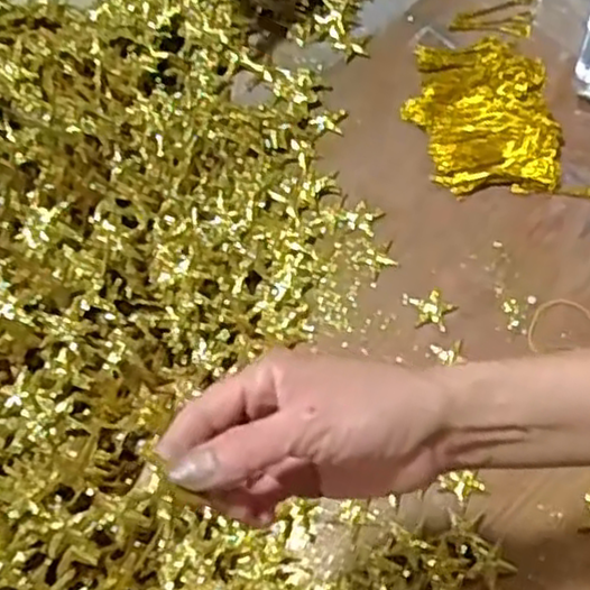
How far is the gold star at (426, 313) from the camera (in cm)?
61.0
